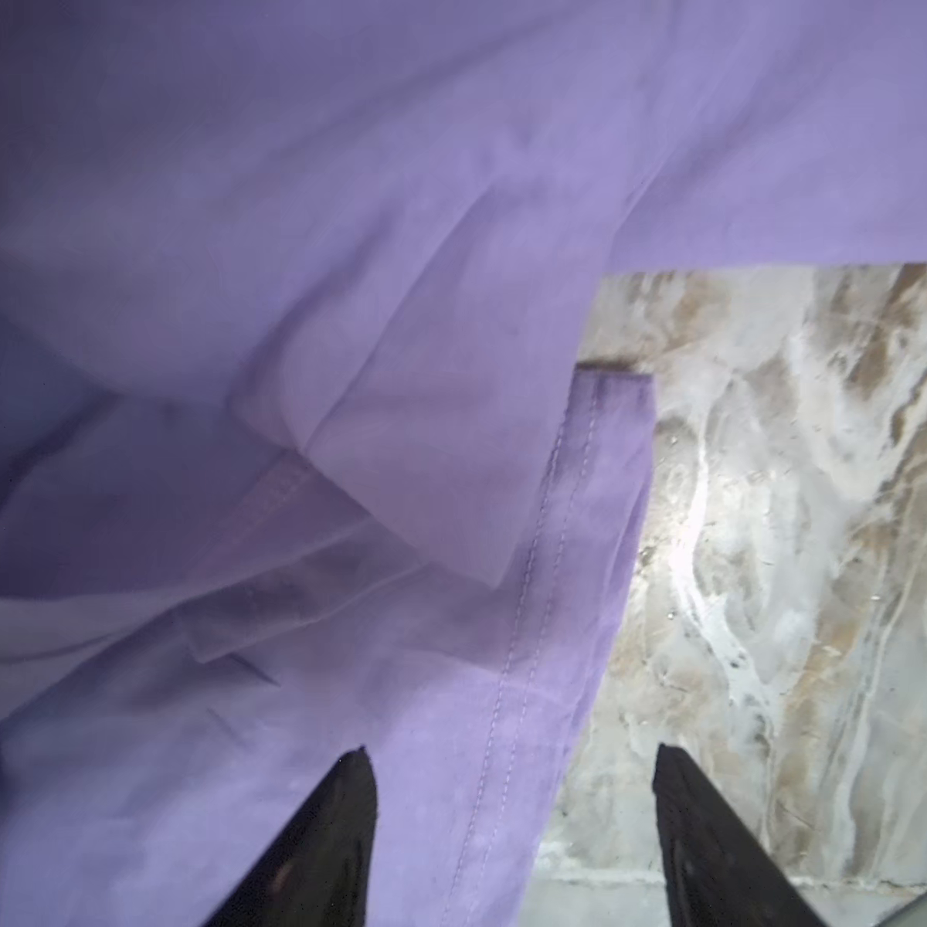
Q1. For the purple cloth at (246, 497), what's the left/right correction for the gripper in cm?
A1. 5.7 left

Q2. by how far is the purple cloth at (246, 497) above or below the gripper axis in the wrist cam image
[cm]
A2. 3.5 up

Q3. Teleop check — nudging the hand 6 centimetres forward, would it still be short of the purple cloth at (246, 497)? Return a boolean.
A3. false

